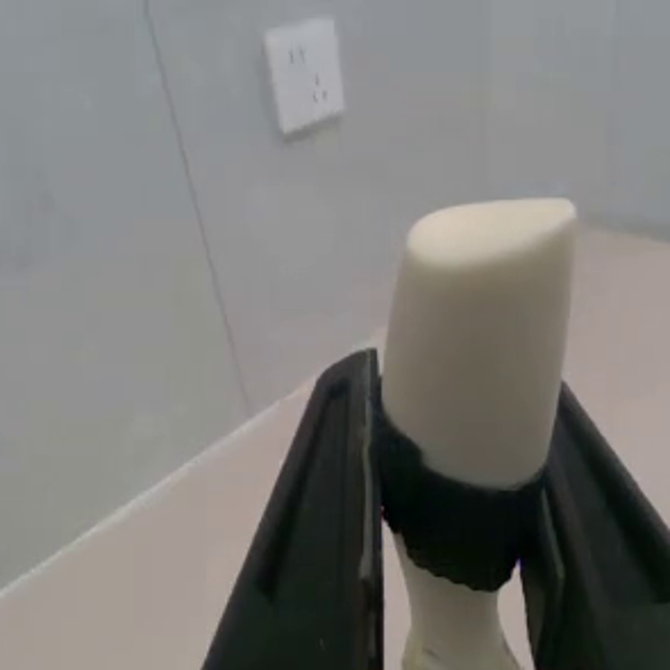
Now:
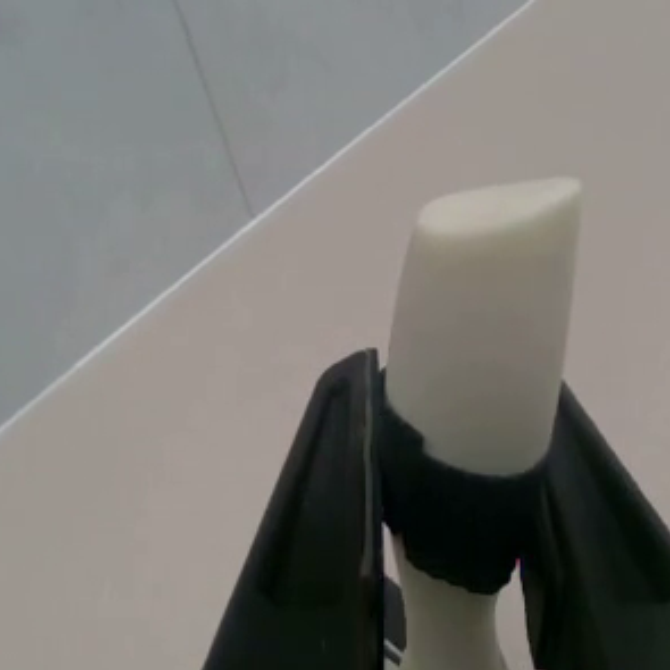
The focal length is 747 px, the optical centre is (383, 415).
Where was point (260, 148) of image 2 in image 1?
[263, 345]
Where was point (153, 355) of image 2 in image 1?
[151, 510]
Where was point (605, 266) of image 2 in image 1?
hidden
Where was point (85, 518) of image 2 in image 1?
[76, 650]
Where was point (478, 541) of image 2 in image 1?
on the gripper
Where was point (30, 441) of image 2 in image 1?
[36, 577]
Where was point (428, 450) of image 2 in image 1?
on the gripper
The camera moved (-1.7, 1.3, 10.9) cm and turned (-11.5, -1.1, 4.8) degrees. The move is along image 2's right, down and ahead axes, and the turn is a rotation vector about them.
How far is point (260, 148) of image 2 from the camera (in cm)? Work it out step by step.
Match in image 1: (263, 345)
Lens distortion: small
With the camera's turn undone = (263, 345) rotated by (11.5, 1.1, -4.8) degrees = (261, 200)
Parallax in y = 200 - 148 = 52 px
Pixels from centre = 200 - 415 = -215 px
Depth = (focal length * move down - pixels from centre * move ahead) / parallax = (747 * 1.3 - (-215) * 10.9) / 52 = (971.1 - (-2343.5)) / 52 = 3314.6 / 52 = 63.7 cm
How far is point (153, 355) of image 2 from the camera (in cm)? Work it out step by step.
Match in image 1: (151, 510)
Lens distortion: small
With the camera's turn undone = (151, 510) rotated by (11.5, 1.1, -4.8) degrees = (171, 378)
Parallax in y = 378 - 355 = 23 px
Pixels from centre = 378 - 415 = -37 px
Depth = (focal length * move down - pixels from centre * move ahead) / parallax = (747 * 1.3 - (-37) * 10.9) / 23 = (971.1 - (-403.3)) / 23 = 1374.4 / 23 = 59.8 cm
